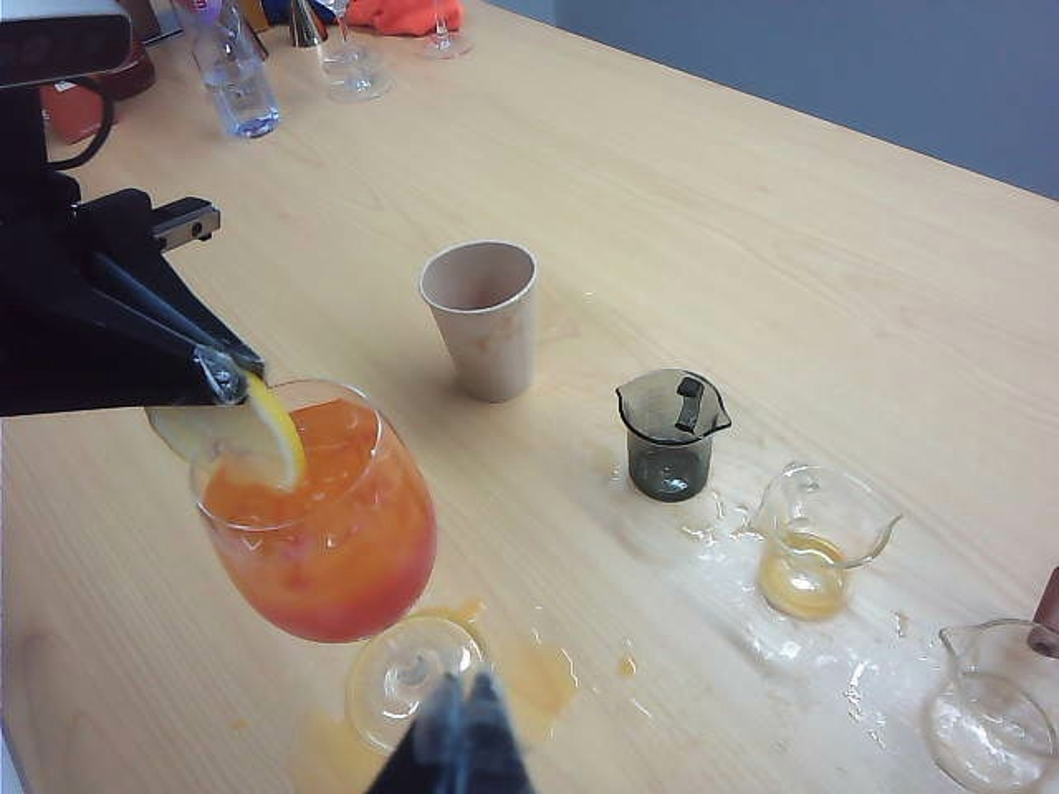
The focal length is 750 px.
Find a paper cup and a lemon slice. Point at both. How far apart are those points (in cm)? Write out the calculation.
Paper cup: pixel (475, 285), depth ~ 51.3 cm
Lemon slice: pixel (255, 430), depth ~ 24.9 cm
Offset across the image ~ 10.0 cm
Depth offset = 51.3 - 24.9 = 26.4 cm
Straight-line distance = sqrt(offset across the image**2 + depth offset**2) = sqrt(10.0**2 + 26.4**2) = 28.2 cm
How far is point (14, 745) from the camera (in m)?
0.40
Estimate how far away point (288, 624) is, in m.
0.27
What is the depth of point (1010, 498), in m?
0.44
